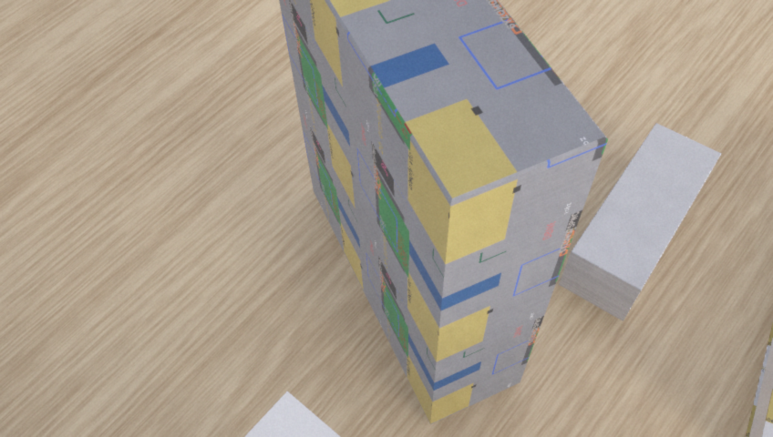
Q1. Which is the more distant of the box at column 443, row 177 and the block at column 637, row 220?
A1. The block

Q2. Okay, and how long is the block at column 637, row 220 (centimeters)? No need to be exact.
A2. 11 cm

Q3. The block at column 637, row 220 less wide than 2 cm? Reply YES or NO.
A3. NO

